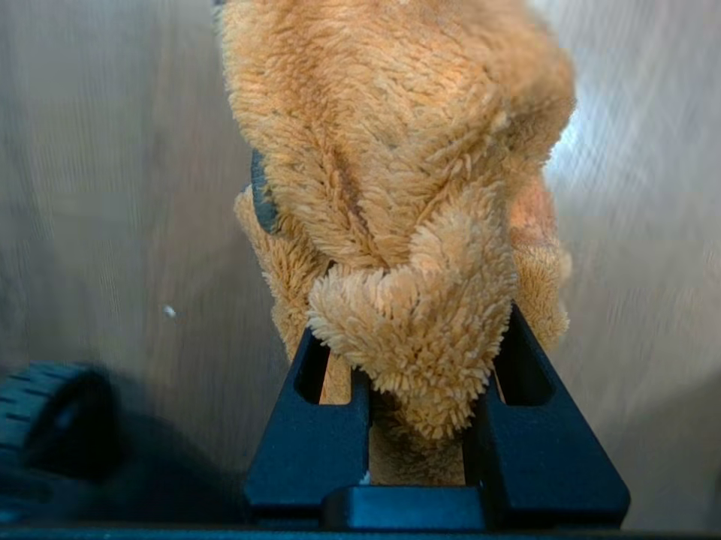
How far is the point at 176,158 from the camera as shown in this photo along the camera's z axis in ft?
1.464

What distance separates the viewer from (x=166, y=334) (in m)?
0.499

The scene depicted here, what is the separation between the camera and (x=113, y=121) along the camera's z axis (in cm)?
44.3

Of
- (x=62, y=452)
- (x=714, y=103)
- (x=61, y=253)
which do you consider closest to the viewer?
(x=714, y=103)

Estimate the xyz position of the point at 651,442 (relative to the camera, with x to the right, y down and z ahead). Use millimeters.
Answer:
(297, 177, 484)

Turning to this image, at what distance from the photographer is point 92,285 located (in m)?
0.493

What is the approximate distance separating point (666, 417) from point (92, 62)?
25.30 inches

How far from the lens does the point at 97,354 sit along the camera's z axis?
516 millimetres

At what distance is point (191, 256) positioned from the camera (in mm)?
472

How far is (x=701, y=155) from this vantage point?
1.323 ft

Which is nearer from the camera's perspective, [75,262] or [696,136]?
[696,136]

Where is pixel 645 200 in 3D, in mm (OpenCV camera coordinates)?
(249, -61, 417)

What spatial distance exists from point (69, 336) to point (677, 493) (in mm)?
670

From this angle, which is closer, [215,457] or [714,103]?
[714,103]

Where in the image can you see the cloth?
(396, 165)

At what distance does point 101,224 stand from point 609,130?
0.477 metres

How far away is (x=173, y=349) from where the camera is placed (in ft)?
1.650

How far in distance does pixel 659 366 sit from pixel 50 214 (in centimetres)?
61.4
